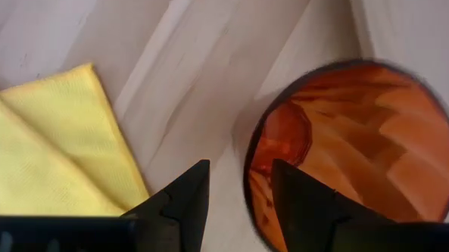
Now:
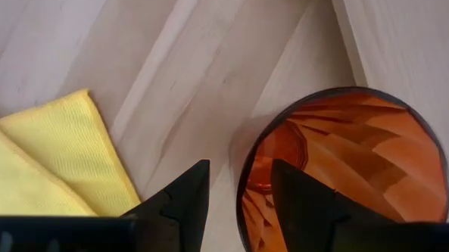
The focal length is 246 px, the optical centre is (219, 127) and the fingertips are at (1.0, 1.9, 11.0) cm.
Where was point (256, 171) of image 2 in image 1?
[260, 154]
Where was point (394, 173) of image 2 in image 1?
[401, 154]
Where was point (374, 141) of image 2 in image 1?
[380, 120]
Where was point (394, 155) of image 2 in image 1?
[401, 135]
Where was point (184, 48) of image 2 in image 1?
[190, 25]
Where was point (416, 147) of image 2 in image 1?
[426, 126]
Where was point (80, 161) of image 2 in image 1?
[83, 136]
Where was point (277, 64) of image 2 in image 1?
[285, 45]
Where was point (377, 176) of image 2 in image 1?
[382, 157]
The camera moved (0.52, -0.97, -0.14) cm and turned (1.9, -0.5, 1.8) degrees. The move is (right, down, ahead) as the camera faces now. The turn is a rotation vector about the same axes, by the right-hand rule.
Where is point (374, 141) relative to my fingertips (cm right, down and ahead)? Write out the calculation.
Match in image 1: (380, 120)
Lens distortion: small
Without the rotation = (380, 120) rotated by (-1.9, 0.5, -1.8) degrees = (383, 123)
Disparity in y = 123 - 141 = -18 px
Pixels from centre = 123 - 127 = -4 px
Depth = (focal length * move down - pixels from centre * move ahead) / disparity = (246 * (-0.97) - (-4) * (-0.14)) / (-18) = (-238.62 - 0.56) / (-18) = -239.18 / (-18) = 13.3 cm
Right of the camera = (x - centre x) * depth / focal length = (374 - 219) * 13.3 / 246 = 8.4 cm
Down from the camera = (y - centre y) * depth / focal length = (141 - 127) * 13.3 / 246 = 0.8 cm
From the fingertips = (right, down, depth) - fingertips = (8.4, 0.8, 13.3) - (1.0, 1.9, 11.0) = (7.4, -1.1, 2.3) cm
Between the fingers? no
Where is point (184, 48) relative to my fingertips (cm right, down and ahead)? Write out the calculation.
Match in image 1: (190, 25)
Lens distortion: small
Without the rotation = (190, 25) rotated by (-1.9, 0.5, -1.8) degrees = (190, 35)
Disparity in y = 35 - 48 = -13 px
Pixels from centre = 35 - 127 = -92 px
Depth = (focal length * move down - pixels from centre * move ahead) / disparity = (246 * (-0.97) - (-92) * (-0.14)) / (-13) = (-238.62 - 12.88) / (-13) = -251.5 / (-13) = 19.3 cm
Right of the camera = (x - centre x) * depth / focal length = (184 - 219) * 19.3 / 246 = -2.7 cm
Down from the camera = (y - centre y) * depth / focal length = (48 - 127) * 19.3 / 246 = -6.2 cm
From the fingertips = (right, down, depth) - fingertips = (-2.7, -6.2, 19.3) - (1.0, 1.9, 11.0) = (-3.7, -8.1, 8.3) cm
Between the fingers? no
